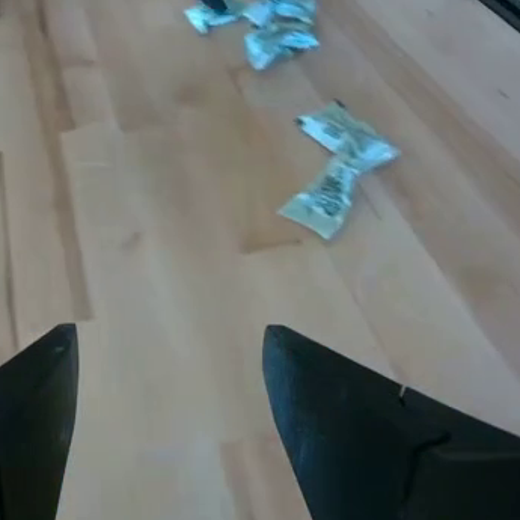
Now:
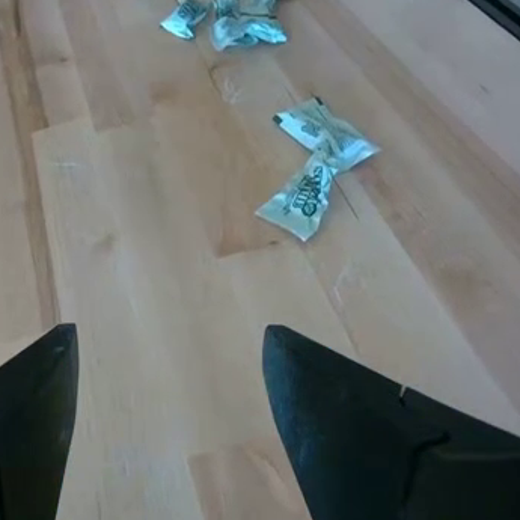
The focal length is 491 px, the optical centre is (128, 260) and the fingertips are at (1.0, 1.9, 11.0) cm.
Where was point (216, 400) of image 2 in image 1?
[242, 391]
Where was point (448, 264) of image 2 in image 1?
[467, 263]
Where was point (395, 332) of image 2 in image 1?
[416, 327]
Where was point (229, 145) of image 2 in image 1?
[253, 147]
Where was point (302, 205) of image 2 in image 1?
[324, 205]
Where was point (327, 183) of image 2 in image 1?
[349, 183]
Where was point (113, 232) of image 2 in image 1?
[140, 230]
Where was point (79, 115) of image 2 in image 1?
[105, 116]
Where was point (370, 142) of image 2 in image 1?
[390, 144]
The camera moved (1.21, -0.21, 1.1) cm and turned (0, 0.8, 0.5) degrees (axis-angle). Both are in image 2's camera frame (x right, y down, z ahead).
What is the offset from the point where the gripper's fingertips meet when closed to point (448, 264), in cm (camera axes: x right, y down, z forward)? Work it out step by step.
Same point in image 1: (467, 263)
Lens distortion: small
Corrected for the turn = (467, 263) rotated by (0, -0.8, -0.5) degrees = (457, 260)
Disparity in x = 457 − 448 = 9 px, too small to triangulate
Depth ≈ 23.3 cm
Right of the camera ≈ 15.4 cm
Down from the camera ≈ 0.2 cm
From the fingertips = (right, down, depth) − fingertips = (15.4, 0.2, 23.3) − (1.0, 1.9, 11.0) = (14.4, -1.7, 12.3) cm
Would the fingertips close on that exact spot? no
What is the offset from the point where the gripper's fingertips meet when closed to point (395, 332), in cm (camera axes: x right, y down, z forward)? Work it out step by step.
Same point in image 1: (416, 327)
Lens distortion: small, but the point shifts too little to triangulate reliably
Depth ≈ 22.1 cm
Right of the camera ≈ 12.2 cm
Down from the camera ≈ 3.3 cm
From the fingertips = (right, down, depth) − fingertips = (12.2, 3.3, 22.1) − (1.0, 1.9, 11.0) = (11.2, 1.4, 11.1) cm
Would the fingertips close on that exact spot? no
